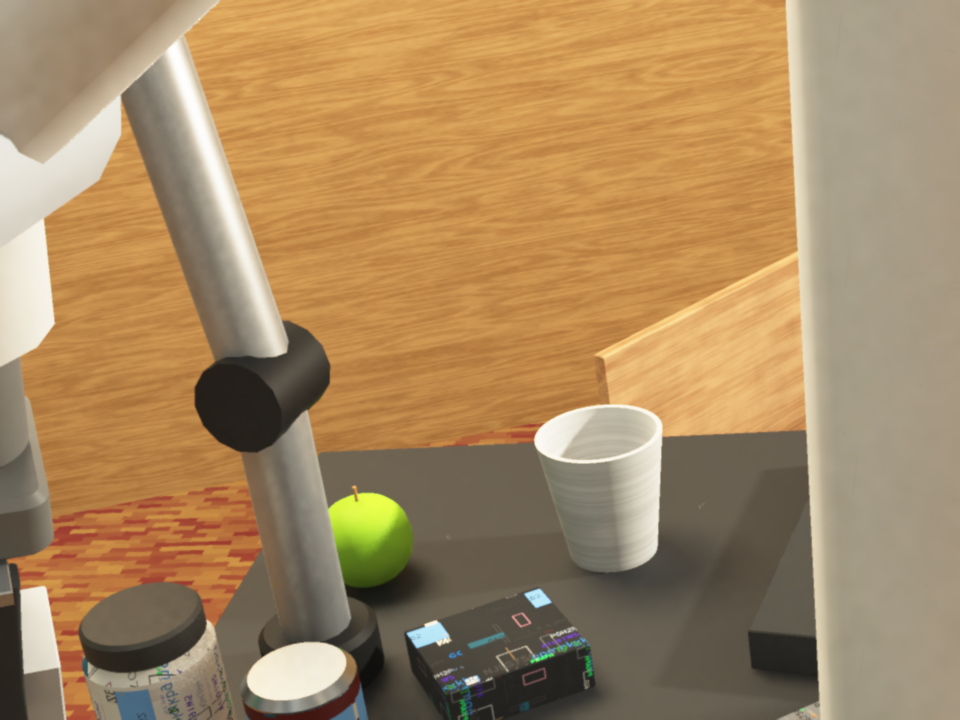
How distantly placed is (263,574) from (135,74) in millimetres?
669

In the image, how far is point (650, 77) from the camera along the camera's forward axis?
9.921 feet

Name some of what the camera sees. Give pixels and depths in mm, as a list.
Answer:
- cup (605, 490): 1014 mm

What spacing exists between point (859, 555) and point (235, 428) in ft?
1.586

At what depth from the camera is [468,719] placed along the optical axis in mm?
912

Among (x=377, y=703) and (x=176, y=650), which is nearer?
(x=176, y=650)

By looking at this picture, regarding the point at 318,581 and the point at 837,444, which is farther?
the point at 318,581

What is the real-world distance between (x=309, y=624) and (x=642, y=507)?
8.68 inches

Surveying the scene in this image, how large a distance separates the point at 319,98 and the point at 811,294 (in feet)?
8.406

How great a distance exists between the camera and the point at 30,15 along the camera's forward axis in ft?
1.489

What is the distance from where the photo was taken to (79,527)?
313.2cm

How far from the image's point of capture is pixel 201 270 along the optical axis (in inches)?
34.36

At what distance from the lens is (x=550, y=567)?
1.063 metres

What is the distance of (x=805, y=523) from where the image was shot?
3.331 ft

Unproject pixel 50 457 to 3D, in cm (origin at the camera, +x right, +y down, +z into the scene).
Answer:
(-80.9, 18.4, 314.3)

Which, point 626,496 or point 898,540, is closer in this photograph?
point 898,540

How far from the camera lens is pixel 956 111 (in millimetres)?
416

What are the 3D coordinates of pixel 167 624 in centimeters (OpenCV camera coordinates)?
(-14.6, 12.3, 77.8)
